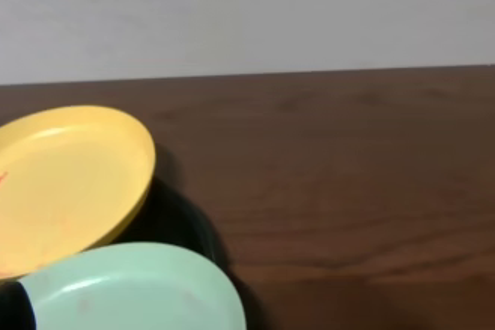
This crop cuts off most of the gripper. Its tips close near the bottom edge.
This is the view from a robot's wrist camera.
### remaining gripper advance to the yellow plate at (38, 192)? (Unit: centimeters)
27.0 centimeters

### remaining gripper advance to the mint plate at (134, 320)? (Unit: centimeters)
14.4 centimeters

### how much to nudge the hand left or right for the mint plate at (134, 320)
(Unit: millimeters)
74 millimeters to the left

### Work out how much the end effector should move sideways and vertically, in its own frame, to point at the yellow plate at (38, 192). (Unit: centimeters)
18.3 centimeters to the left and 13.7 centimeters down

